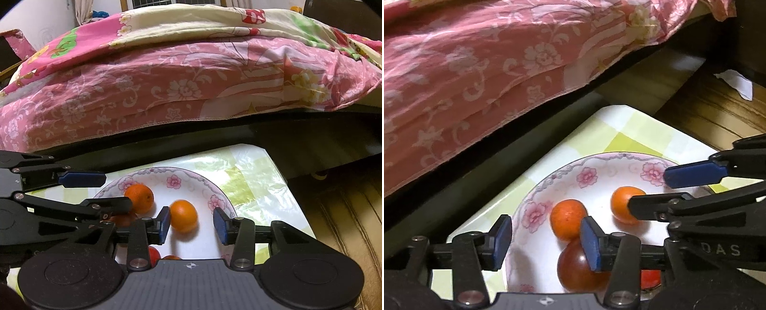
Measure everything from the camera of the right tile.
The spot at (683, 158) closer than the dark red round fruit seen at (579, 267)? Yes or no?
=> no
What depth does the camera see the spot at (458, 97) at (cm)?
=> 17.7 centimetres
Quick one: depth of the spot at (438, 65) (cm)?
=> 15.7 centimetres
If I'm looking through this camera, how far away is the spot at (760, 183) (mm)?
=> 107 millimetres
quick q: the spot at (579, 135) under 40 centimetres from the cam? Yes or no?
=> yes
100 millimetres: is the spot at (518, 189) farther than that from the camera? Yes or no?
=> yes
